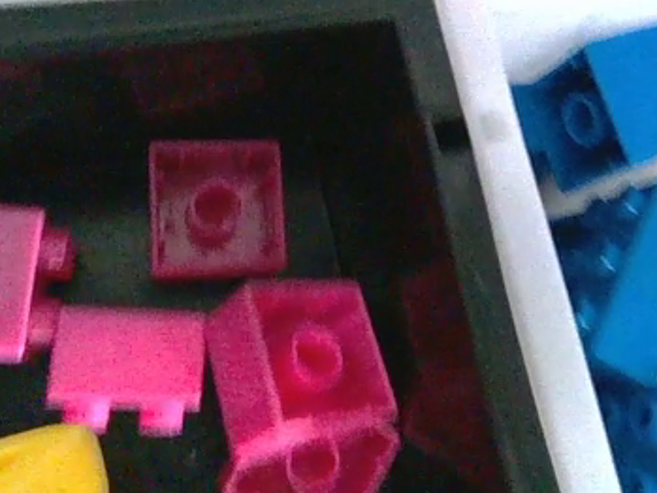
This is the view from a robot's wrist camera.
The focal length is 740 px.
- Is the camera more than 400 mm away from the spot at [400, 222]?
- no
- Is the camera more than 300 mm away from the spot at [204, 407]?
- no
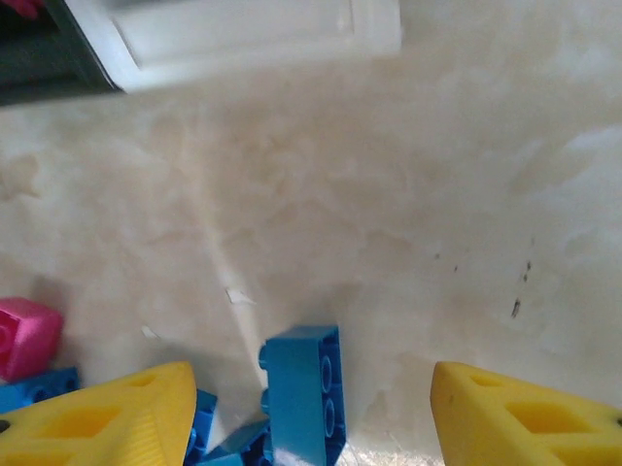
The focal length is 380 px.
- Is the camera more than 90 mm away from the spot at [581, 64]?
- yes
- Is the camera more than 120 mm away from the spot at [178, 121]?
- yes
